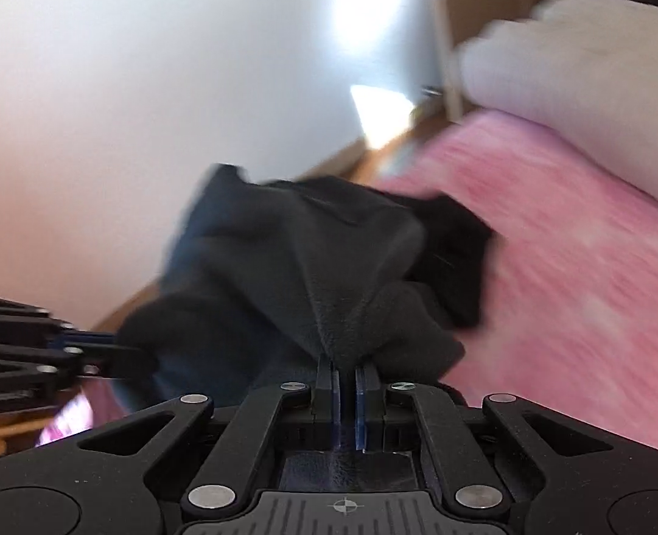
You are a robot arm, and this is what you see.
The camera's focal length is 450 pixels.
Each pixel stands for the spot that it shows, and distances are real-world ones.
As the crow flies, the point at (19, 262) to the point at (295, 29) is 1129 mm.
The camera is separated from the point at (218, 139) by 1373 mm.
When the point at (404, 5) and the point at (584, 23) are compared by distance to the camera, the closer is the point at (584, 23).
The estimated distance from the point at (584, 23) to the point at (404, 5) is 1038 mm.
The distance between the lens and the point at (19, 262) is 1118 mm.
